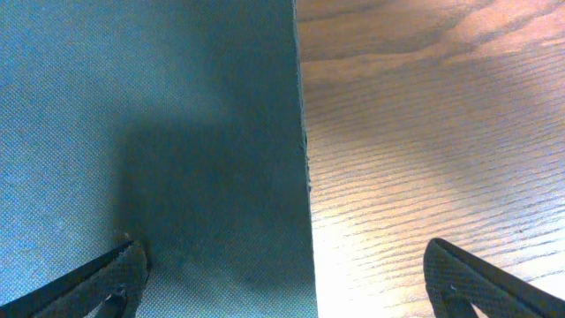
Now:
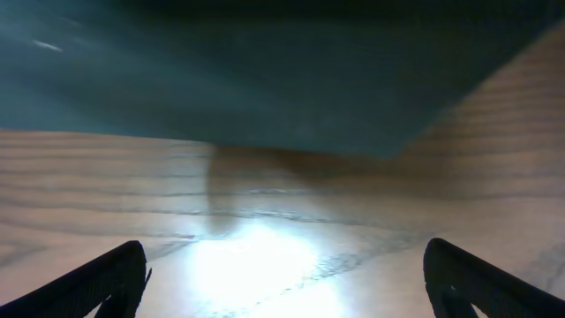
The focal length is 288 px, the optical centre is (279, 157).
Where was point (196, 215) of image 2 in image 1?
out of view
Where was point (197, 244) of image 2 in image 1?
out of view
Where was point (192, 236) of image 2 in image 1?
out of view
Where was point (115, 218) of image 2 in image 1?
out of view
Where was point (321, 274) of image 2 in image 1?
out of view
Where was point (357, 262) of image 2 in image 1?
out of view
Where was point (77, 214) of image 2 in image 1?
out of view
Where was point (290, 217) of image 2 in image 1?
out of view
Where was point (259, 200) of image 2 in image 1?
out of view
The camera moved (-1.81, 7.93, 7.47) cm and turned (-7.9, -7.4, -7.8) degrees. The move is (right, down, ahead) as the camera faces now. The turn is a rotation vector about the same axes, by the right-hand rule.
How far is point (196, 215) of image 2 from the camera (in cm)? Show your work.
In image 1: out of view, so can't triangulate
Depth by eye ≈ 13.6 cm
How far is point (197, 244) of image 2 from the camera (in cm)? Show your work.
In image 1: out of view, so can't triangulate
Depth by eye ≈ 13.8 cm
